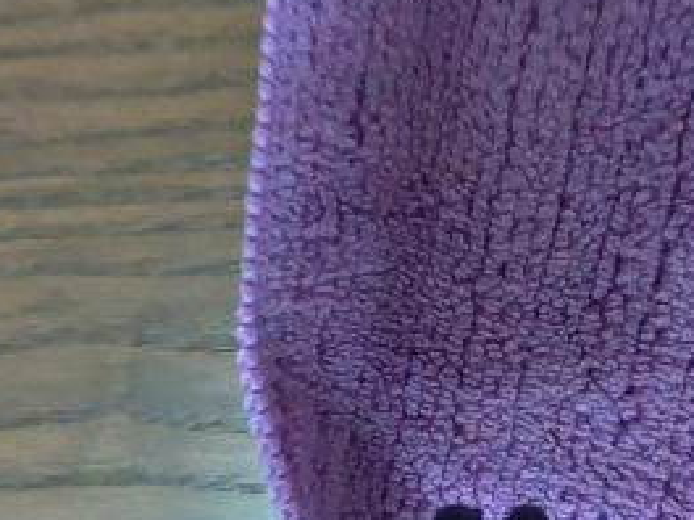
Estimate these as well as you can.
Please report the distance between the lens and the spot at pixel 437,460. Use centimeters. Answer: About 11.8 centimeters.
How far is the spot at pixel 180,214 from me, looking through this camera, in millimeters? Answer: Its depth is about 128 millimeters.
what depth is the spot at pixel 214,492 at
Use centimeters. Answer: 13.4 centimeters from the camera.
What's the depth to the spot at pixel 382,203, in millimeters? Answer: Roughly 115 millimeters.
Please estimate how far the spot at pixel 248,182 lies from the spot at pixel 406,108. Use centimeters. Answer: My estimate is 2.7 centimeters.
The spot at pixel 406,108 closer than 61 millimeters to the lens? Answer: no
